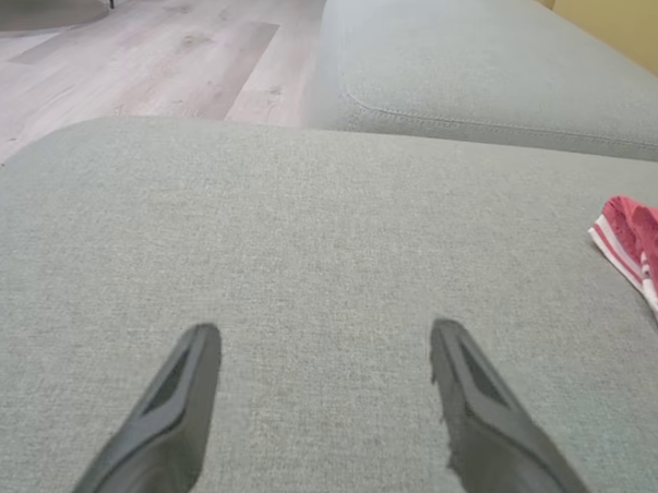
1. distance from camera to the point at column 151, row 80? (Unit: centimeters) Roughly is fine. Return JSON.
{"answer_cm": 165}
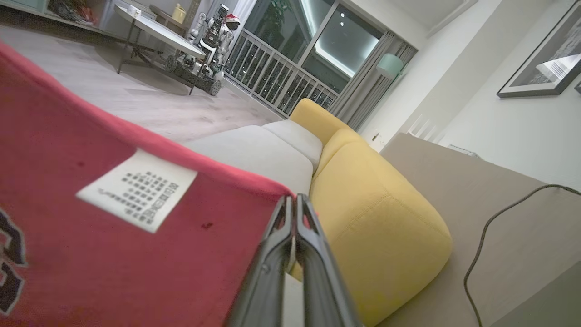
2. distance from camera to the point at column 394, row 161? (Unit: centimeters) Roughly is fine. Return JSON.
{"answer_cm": 147}
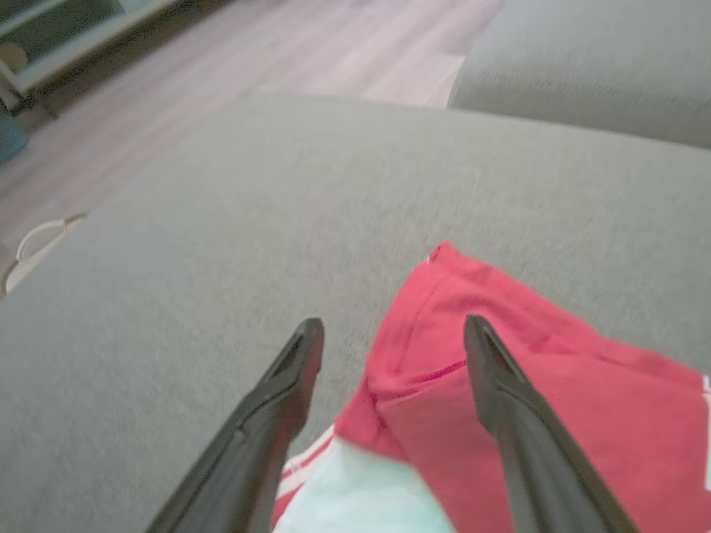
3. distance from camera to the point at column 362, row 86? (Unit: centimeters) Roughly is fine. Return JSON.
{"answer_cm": 120}
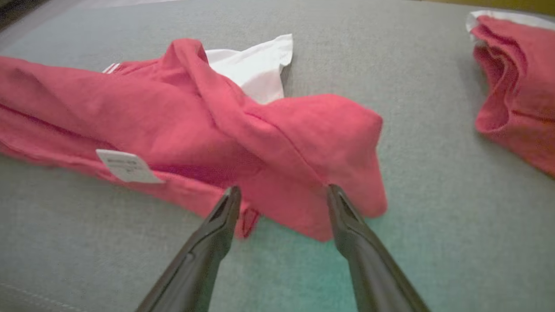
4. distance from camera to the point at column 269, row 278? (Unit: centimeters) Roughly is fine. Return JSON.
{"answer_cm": 14}
